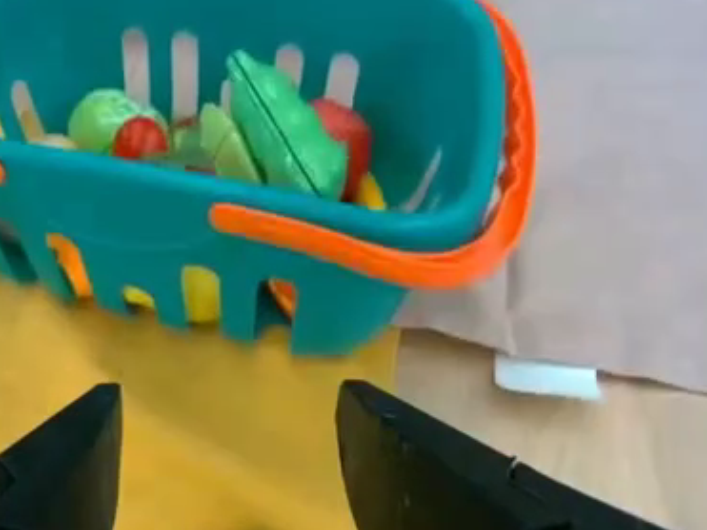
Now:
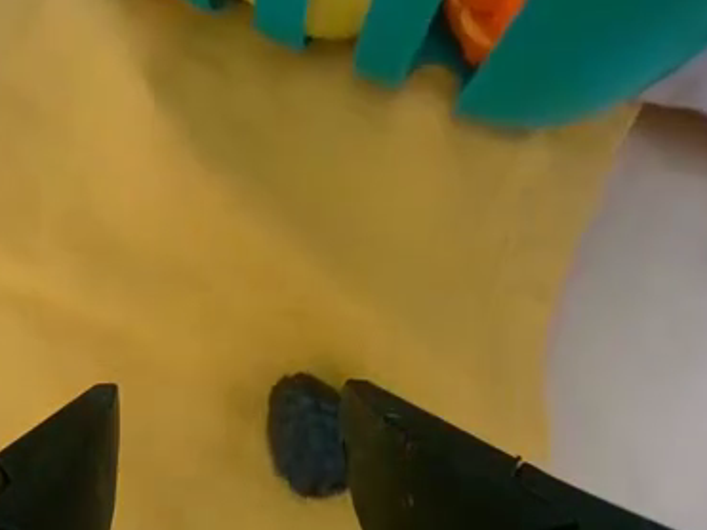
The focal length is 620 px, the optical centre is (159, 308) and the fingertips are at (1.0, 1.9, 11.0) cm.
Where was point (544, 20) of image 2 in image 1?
[312, 293]
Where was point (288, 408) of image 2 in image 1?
out of view
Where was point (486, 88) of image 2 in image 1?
[302, 329]
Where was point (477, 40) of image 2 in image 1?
[287, 305]
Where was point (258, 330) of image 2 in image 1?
[198, 514]
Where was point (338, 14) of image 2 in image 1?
[205, 307]
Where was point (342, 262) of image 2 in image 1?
[247, 458]
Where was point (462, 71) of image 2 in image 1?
[288, 324]
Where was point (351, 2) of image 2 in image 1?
[210, 300]
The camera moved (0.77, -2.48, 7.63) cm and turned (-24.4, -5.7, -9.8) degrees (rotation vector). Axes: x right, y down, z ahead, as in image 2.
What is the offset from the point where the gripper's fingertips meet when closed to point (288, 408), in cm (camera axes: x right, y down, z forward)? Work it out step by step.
Match in image 1: out of view, so can't triangulate
Depth ~ 14.4 cm
Right of the camera = (x - centre x) * depth / focal length = (288 - 159) * 14.4 / 620 = 3.0 cm
Down from the camera = (y - centre y) * depth / focal length = (408 - 308) * 14.4 / 620 = 2.3 cm
Offset = (right, down, depth) - fingertips = (3.0, 2.3, 14.4) - (1.0, 1.9, 11.0) = (2.0, 0.4, 3.4) cm
Between the fingers? no
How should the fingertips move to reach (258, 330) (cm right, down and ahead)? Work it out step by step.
Match in image 1: (198, 514)
Lens distortion: small
With the camera's turn undone = (198, 514) rotated by (24.4, 5.7, 9.8) degrees = (246, 253)
Parallax in y = 253 - 330 = -77 px
Pixels from centre = 253 - 308 = -55 px
Depth = (focal length * move down - pixels from centre * move ahead) / parallax = (620 * (-2.48) - (-55) * 7.63) / (-77) = (-1537.6 - (-419.65)) / (-77) = -1117.95 / (-77) = 14.5 cm
Right of the camera = (x - centre x) * depth / focal length = (258 - 159) * 14.5 / 620 = 2.3 cm
Down from the camera = (y - centre y) * depth / focal length = (330 - 308) * 14.5 / 620 = 0.5 cm
Offset = (right, down, depth) - fingertips = (2.3, 0.5, 14.5) - (1.0, 1.9, 11.0) = (1.3, -1.4, 3.5) cm
Between the fingers? no
